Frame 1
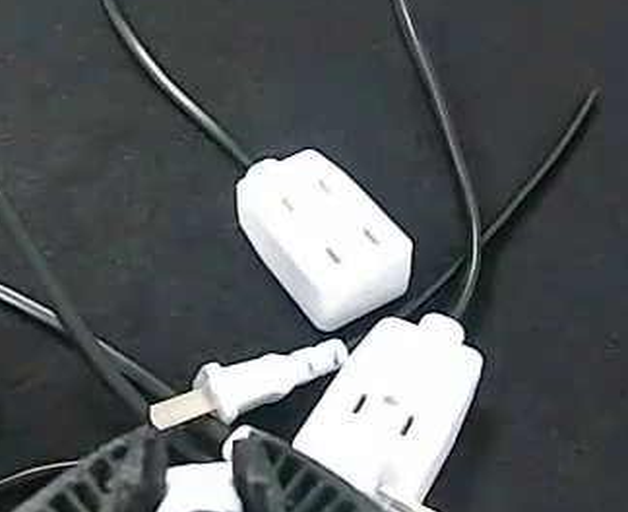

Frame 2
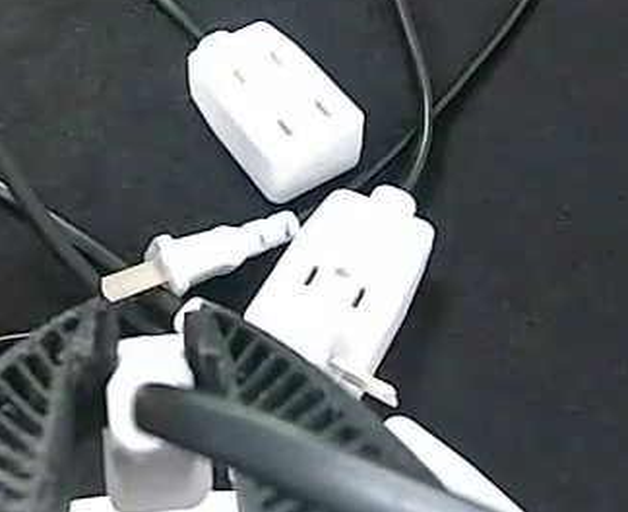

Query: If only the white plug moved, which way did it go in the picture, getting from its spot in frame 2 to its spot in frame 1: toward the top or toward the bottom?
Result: toward the bottom
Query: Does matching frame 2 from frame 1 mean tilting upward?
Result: no
